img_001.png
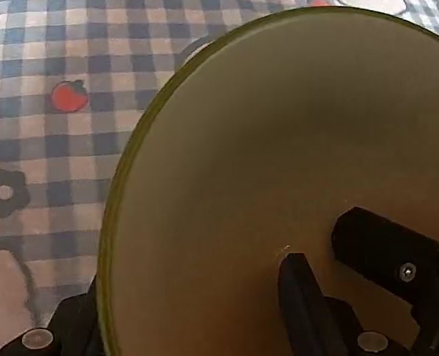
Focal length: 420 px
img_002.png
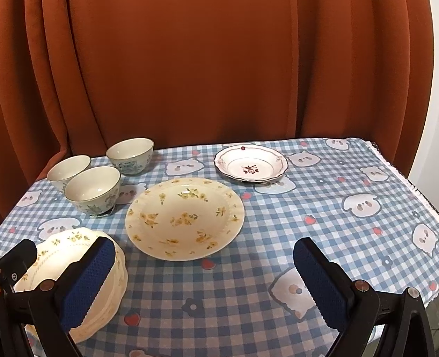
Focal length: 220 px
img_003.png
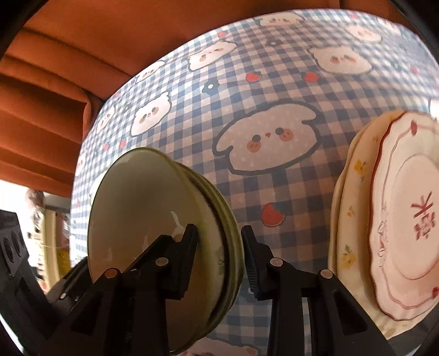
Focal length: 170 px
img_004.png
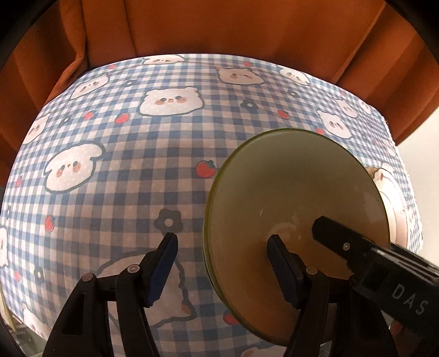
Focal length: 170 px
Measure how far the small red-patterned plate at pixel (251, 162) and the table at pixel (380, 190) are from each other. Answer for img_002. 36.3 cm.
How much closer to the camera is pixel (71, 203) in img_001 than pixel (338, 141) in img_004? 4.4 cm.
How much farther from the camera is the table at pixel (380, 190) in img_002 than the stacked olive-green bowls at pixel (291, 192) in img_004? 32.4 cm.
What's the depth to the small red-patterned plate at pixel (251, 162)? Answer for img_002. 55.2 cm.
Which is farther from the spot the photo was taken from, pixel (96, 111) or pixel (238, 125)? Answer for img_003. Pixel (96, 111).
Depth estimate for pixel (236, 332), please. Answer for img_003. 13.3 cm.
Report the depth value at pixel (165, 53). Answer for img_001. 27.3 cm.
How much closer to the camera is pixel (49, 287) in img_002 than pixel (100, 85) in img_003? 28.0 cm.
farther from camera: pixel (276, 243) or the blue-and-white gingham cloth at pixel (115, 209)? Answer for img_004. The blue-and-white gingham cloth at pixel (115, 209).
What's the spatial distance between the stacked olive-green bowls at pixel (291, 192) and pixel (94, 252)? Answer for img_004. 19.7 cm.
